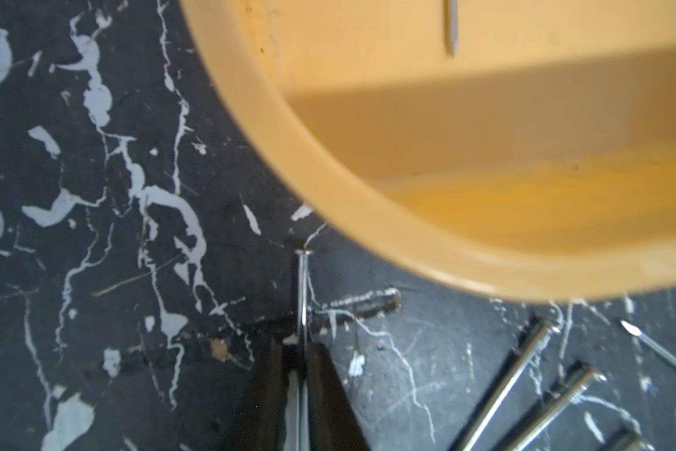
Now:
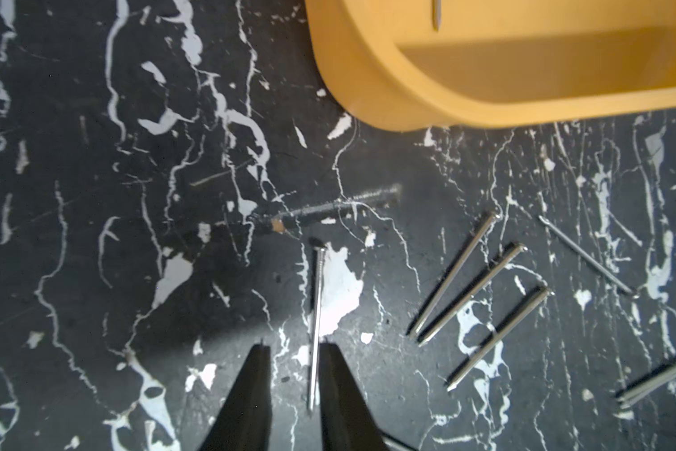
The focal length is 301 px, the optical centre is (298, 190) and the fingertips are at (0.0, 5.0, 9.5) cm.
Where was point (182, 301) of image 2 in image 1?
out of view
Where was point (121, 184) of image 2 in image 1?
out of view
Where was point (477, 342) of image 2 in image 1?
out of view
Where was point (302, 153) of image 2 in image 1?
[254, 243]
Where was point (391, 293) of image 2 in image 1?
[389, 445]
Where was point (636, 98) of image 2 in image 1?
out of view
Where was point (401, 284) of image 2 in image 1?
[405, 430]
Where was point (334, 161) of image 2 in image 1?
[301, 251]
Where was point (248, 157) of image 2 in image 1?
[175, 252]
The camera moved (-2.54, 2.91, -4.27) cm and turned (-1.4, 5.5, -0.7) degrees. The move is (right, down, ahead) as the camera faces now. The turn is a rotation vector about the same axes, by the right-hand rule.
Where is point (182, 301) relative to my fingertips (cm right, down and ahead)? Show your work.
In image 1: out of view, so can't triangulate
Depth by eye ~ 12.7 cm
Right of the camera ~ -4.9 cm
Down from the camera ~ 4.4 cm
Offset = (right, down, depth) - fingertips = (-4.9, 4.4, 12.7) - (0.0, 5.0, 9.5) = (-4.9, -0.6, 3.2) cm
If I closed now, would that point be between the fingertips? no
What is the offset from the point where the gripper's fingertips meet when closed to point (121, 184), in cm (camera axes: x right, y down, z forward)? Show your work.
In image 1: out of view, so can't triangulate
Depth by eye ~ 12.3 cm
Right of the camera = (x - centre x) * depth / focal length = (121 - 298) * 12.3 / 301 = -7.2 cm
Down from the camera = (y - centre y) * depth / focal length = (184 - 190) * 12.3 / 301 = -0.2 cm
Offset = (right, down, depth) - fingertips = (-7.2, -0.2, 12.3) - (0.0, 5.0, 9.5) = (-7.2, -5.2, 2.8) cm
If I closed now, would that point be between the fingertips? no
